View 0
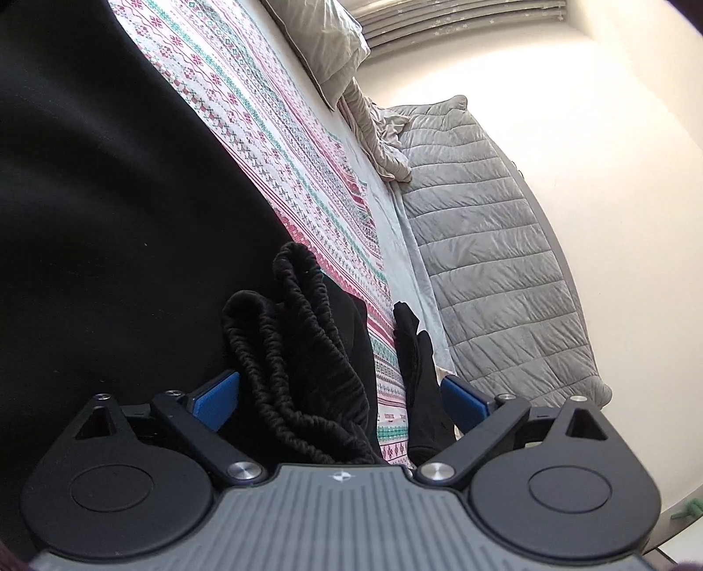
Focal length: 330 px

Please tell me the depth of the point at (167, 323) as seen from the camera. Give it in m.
0.126 m
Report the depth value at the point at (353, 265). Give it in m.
0.434 m
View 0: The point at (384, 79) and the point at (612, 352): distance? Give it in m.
2.073 m
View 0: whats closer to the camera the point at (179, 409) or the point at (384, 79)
the point at (179, 409)
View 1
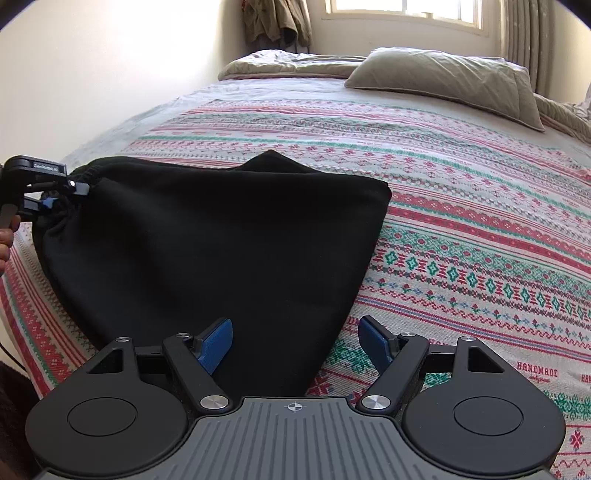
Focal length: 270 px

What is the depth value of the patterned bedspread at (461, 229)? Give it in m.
0.224 m
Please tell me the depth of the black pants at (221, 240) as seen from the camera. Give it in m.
0.189 m
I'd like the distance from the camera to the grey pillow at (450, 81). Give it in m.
0.610 m
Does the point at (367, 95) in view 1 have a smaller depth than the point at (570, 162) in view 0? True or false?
true
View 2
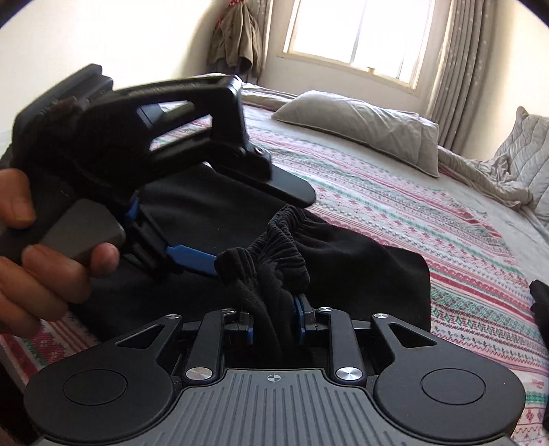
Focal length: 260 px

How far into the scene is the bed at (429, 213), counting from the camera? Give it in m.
0.462 m
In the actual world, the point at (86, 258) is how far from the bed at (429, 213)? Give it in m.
0.551 m
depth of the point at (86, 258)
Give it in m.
0.099 m
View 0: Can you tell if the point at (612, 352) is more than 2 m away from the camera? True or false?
false
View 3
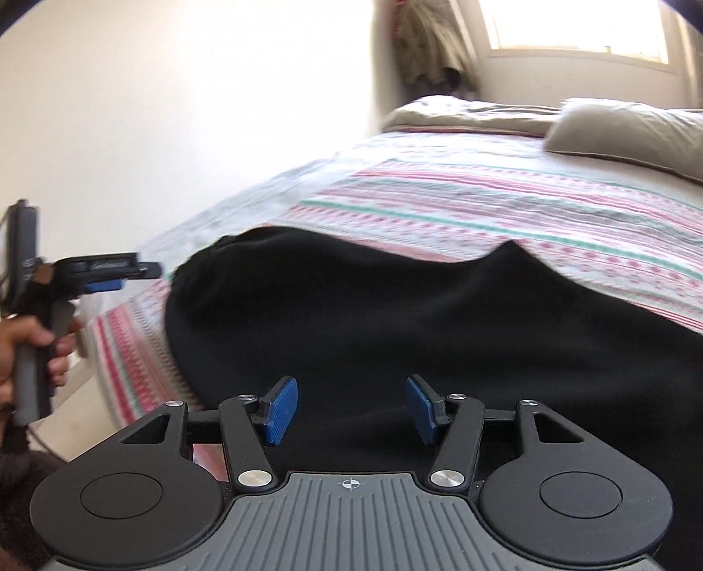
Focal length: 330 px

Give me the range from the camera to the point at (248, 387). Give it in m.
0.211 m
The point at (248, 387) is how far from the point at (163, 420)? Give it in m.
0.136 m
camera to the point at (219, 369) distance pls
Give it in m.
0.227 m
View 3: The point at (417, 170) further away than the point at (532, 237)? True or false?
true
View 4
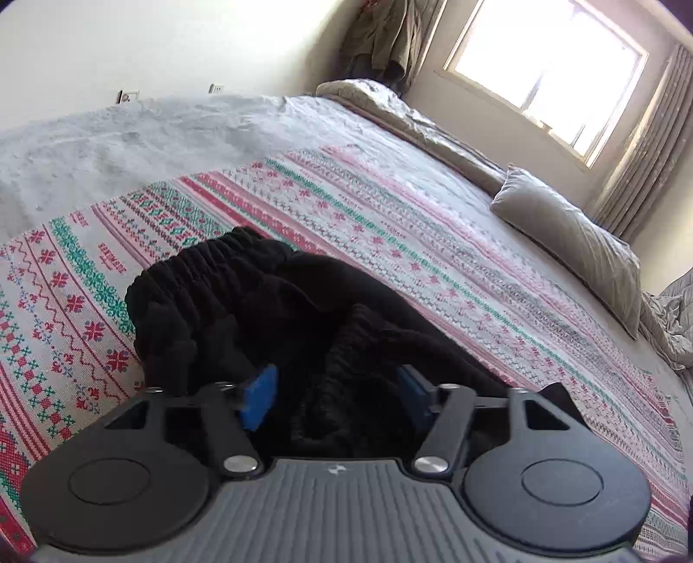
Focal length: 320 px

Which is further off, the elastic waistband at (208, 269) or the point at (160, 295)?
the elastic waistband at (208, 269)
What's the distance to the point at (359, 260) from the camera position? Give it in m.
0.322 m
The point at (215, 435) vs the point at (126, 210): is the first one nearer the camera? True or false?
true
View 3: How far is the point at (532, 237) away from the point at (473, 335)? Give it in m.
0.223 m
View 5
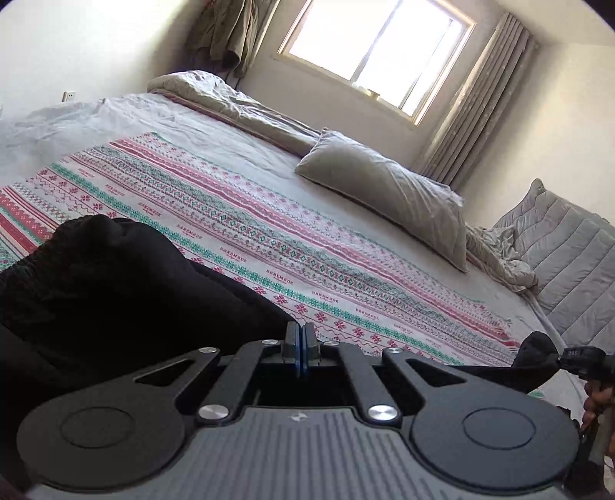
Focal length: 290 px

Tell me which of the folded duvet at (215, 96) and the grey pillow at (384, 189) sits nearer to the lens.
the grey pillow
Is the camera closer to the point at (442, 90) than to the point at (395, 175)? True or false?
false
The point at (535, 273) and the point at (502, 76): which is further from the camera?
the point at (502, 76)
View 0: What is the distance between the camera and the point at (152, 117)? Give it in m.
0.125 m
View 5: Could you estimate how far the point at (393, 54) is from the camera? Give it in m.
1.857 m
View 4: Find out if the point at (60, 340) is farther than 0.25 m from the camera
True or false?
false
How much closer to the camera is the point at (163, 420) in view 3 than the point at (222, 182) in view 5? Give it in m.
0.420 m
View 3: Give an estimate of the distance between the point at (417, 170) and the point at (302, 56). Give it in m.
1.366 m
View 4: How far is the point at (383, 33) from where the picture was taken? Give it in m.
1.441 m
